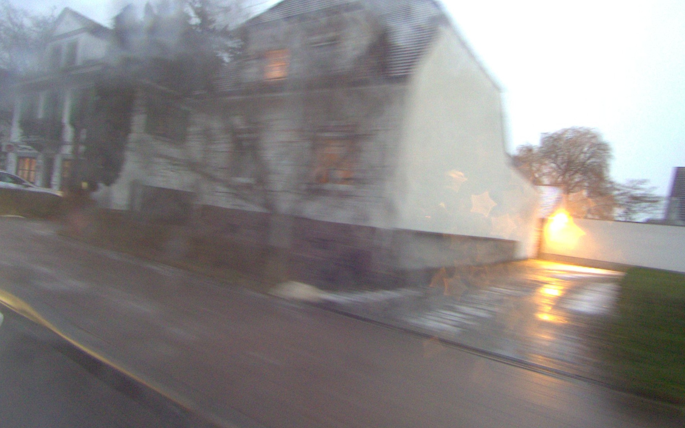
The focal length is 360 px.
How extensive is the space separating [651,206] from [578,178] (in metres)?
27.8

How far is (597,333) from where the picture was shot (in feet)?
18.5

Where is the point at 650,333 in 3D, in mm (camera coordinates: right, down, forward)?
(2930, 1097, 3402)

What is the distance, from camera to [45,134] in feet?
56.6

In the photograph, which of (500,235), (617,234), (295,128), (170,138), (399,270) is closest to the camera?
(295,128)

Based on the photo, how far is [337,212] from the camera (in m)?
9.71

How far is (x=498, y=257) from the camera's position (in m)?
15.9

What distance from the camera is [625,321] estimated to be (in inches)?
154

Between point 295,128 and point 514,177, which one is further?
point 514,177

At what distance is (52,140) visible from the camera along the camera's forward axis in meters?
17.7

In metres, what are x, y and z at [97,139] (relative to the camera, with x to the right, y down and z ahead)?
(-9.12, -2.66, 13.48)

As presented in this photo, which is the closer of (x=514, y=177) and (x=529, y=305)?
(x=529, y=305)

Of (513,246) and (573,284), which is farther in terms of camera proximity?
(513,246)

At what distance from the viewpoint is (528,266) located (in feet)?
55.9

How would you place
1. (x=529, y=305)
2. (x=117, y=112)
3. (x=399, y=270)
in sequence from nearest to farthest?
(x=529, y=305) < (x=399, y=270) < (x=117, y=112)

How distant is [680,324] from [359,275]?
4.87m

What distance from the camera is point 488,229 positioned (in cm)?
1462

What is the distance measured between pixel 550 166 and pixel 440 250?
5543 cm

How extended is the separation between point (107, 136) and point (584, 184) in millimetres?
60857

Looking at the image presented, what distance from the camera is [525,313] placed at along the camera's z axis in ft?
21.8

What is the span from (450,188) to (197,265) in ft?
25.2

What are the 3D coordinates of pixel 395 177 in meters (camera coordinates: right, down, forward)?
(1.30, -0.86, 8.90)

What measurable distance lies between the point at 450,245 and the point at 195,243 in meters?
7.73
